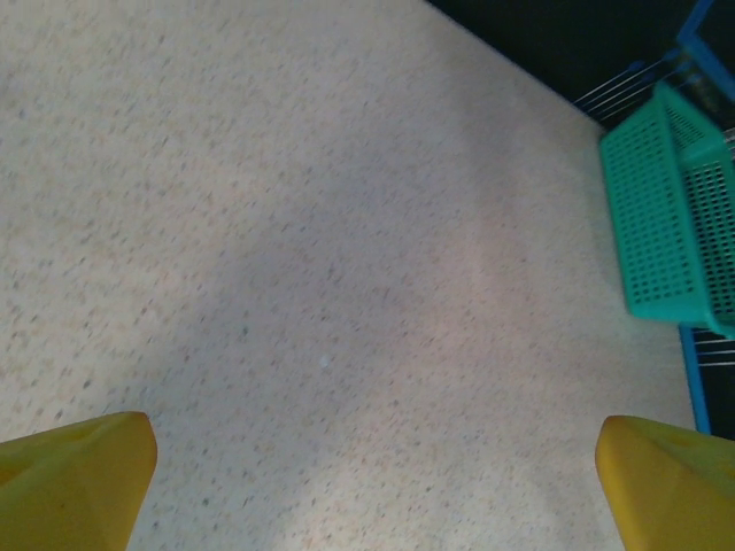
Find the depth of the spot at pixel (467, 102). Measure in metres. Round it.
About 0.51 metres from the camera.
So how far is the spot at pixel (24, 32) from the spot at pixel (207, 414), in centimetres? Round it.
About 25 centimetres, straight-line.
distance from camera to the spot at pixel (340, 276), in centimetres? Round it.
The depth is 36 centimetres.
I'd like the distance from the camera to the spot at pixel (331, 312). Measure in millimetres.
The camera is 343 millimetres from the spot at pixel (331, 312).
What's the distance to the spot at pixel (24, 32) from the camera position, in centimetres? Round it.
Looks like 26 centimetres.
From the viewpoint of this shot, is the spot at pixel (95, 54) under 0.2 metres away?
Nope
